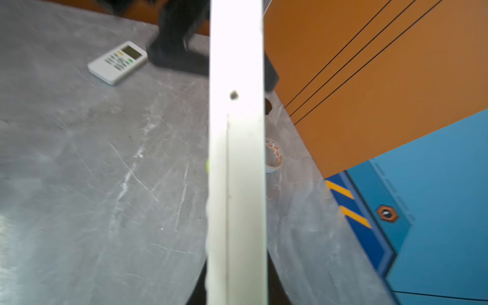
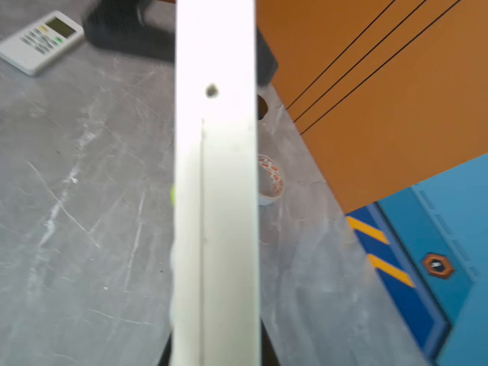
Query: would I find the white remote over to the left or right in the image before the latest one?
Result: Left.
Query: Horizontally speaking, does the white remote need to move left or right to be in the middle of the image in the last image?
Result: Right.
